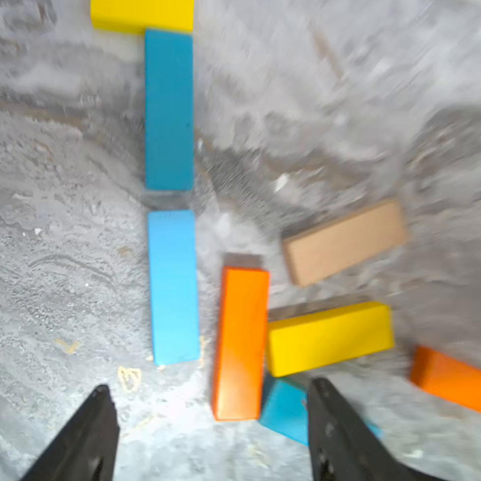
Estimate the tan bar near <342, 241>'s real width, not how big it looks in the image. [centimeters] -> Approximately 3.2cm.
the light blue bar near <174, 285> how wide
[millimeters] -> Something like 28mm.
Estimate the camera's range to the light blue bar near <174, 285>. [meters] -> About 0.197m.
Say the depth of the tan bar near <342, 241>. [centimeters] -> Its depth is about 22.2cm.
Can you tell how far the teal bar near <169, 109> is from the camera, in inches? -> 7.6in from the camera.
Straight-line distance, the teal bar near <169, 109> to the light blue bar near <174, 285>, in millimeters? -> Just about 97mm.
